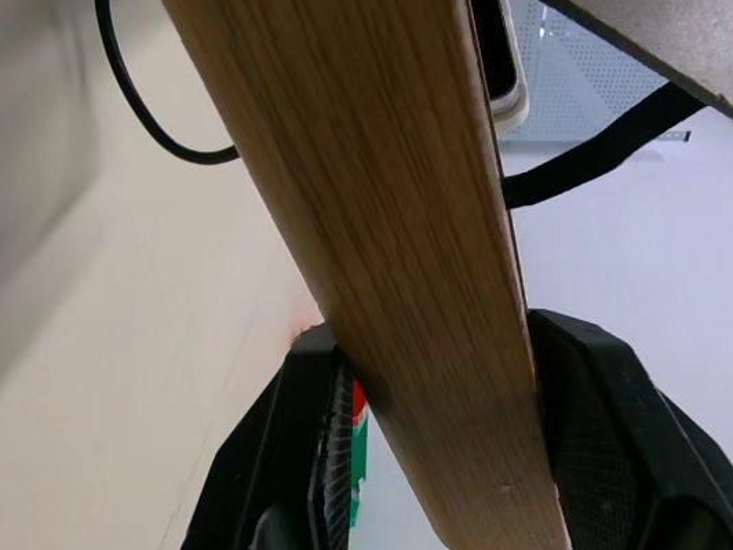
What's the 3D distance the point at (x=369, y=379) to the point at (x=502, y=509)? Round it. Between the point at (x=369, y=379) and the point at (x=502, y=509), the distance is 4 cm.
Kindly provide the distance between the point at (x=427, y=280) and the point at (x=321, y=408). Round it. The Euclidean distance from the point at (x=427, y=280) to the point at (x=321, y=408) measures 2 cm.
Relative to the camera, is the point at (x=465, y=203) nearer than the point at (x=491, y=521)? Yep
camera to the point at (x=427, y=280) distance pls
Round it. In this image, the depth of the point at (x=427, y=280) is roughly 7 cm.
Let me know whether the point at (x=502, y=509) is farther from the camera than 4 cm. Yep
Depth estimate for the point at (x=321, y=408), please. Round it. Along the camera's viewing axis, the point at (x=321, y=408) is 7 cm out.
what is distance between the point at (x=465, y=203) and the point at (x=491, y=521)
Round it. The straight-line distance between the point at (x=465, y=203) and the point at (x=491, y=521) is 7 cm.
